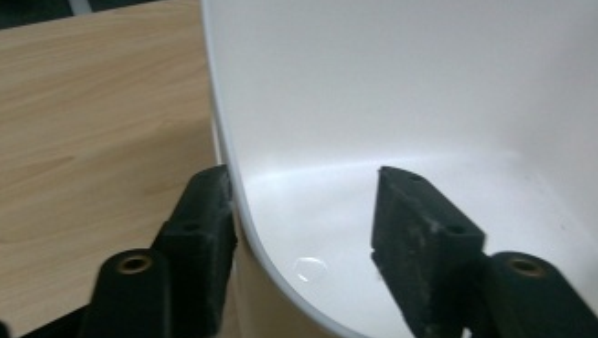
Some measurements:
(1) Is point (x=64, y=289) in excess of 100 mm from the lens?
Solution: yes
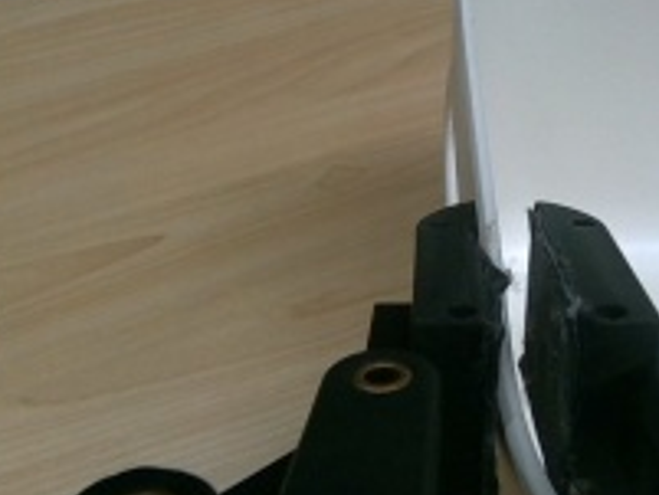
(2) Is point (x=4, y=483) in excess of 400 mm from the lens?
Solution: no
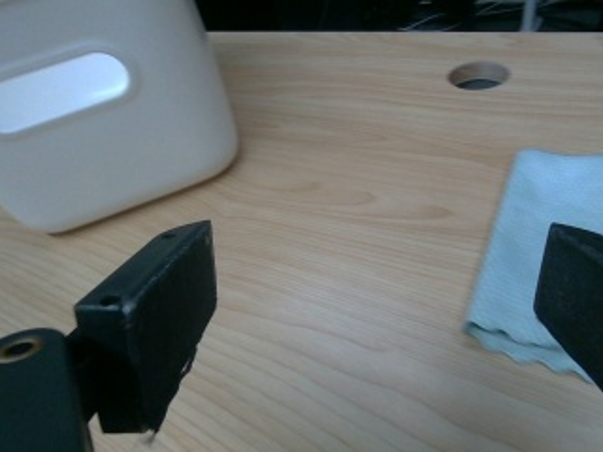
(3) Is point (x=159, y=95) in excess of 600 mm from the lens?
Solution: no
